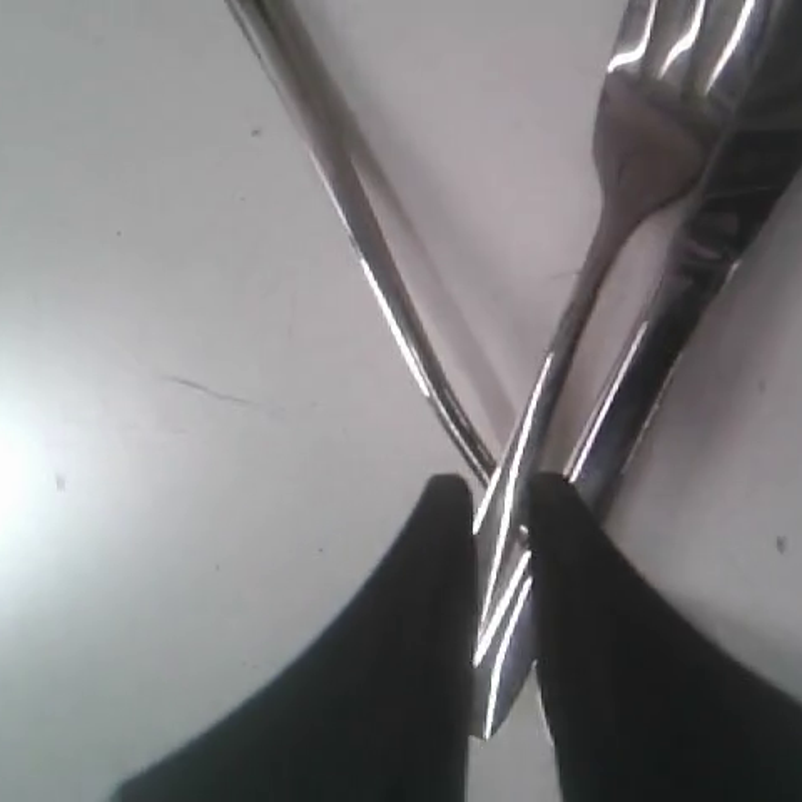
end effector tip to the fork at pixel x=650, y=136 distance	3 inches
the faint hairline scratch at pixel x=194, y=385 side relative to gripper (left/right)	Left
